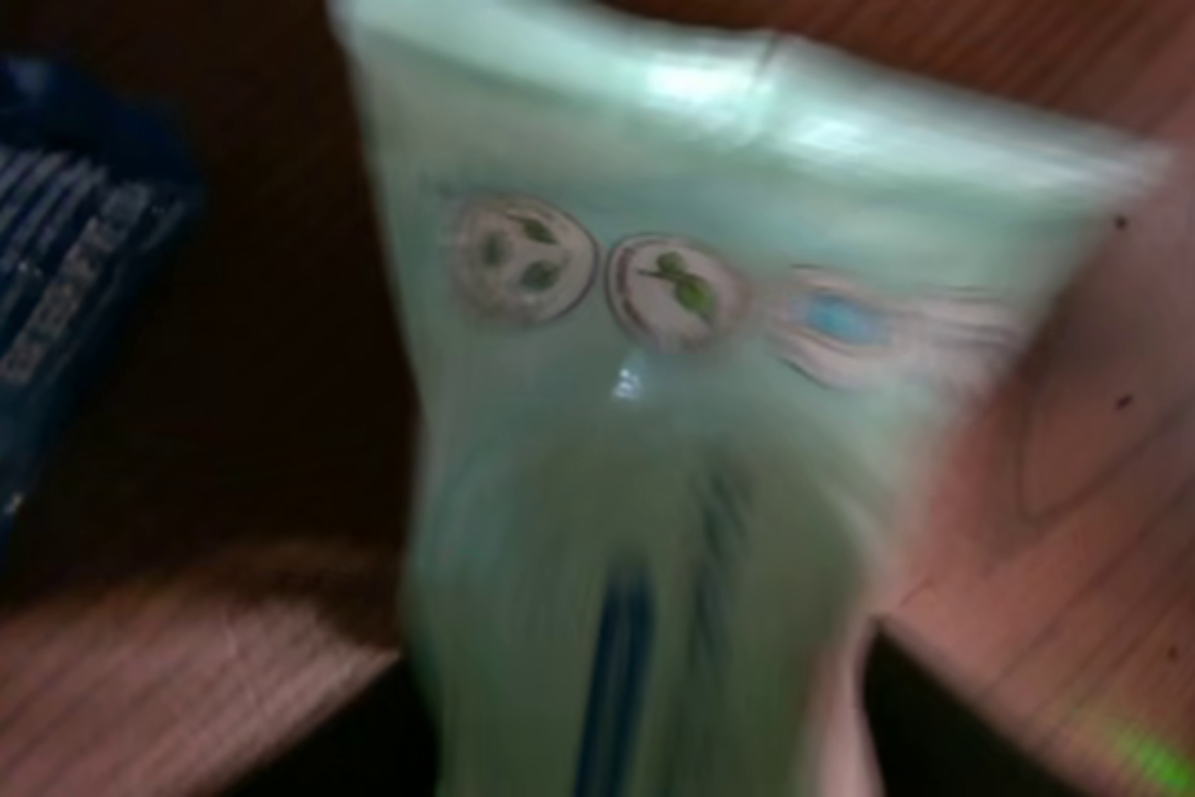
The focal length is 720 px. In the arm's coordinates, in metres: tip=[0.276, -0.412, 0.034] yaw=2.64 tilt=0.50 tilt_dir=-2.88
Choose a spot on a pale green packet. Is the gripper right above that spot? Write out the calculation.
Pale green packet: pixel (738, 240)
Where the gripper would land: (562, 554)
Gap right in the image ≈ 0.035 m
Gap up in the image ≈ 0.059 m
Image right, in the arm's axes = (cos(yaw), sin(yaw)) = (cos(2.64), sin(2.64)) = (-0.877, 0.481)
Image up, in the arm's axes = (-sin(yaw), cos(yaw)) = (-0.481, -0.877)
Move = gap right × image right + gap up × image up = 0.035 × (-0.877, 0.481) + 0.059 × (-0.481, -0.877) = (-0.059, -0.035) m
Target = tip + move = (0.276, -0.412) + (-0.059, -0.035) = (0.217, -0.447) m
Distance to move = √((-0.059)² + (-0.035)²) = 0.069 m
Lined up (within 0.02 m)? 0.069 ≥ 0.02, so no
